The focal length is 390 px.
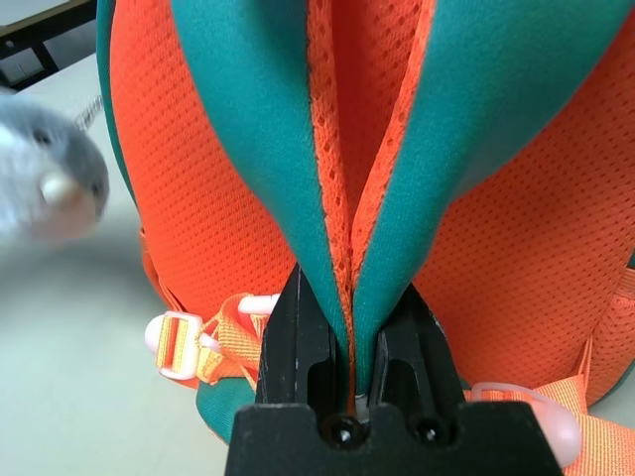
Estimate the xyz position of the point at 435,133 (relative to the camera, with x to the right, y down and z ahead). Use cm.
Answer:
(2.4, -2.0, 7.6)

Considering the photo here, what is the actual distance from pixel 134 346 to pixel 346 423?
0.25 metres

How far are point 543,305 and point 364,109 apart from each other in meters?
0.10

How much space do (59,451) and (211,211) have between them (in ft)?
0.66

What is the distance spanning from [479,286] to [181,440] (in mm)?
189

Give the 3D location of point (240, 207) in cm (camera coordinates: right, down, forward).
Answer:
(-2.5, -1.0, 13.3)

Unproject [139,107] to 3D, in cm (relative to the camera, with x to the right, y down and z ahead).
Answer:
(-5.8, -4.3, 13.0)

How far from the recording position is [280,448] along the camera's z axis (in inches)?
2.40

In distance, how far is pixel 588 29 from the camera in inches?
2.82

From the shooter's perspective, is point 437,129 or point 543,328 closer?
point 437,129

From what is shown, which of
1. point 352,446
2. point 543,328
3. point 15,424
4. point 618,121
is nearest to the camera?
point 352,446

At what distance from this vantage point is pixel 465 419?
63 mm

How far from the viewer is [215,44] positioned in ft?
0.25

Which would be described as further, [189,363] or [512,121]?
[189,363]

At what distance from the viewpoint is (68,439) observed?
0.23 meters

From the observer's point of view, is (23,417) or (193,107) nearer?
(193,107)

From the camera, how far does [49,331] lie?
292 millimetres

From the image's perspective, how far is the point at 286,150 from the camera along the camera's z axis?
81 millimetres

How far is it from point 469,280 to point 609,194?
0.169 feet

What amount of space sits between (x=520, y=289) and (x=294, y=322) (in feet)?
0.32

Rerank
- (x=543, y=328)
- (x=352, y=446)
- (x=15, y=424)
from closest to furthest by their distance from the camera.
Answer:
(x=352, y=446)
(x=543, y=328)
(x=15, y=424)

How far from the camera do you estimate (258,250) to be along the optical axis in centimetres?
14.3

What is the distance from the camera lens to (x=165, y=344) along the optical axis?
190 mm
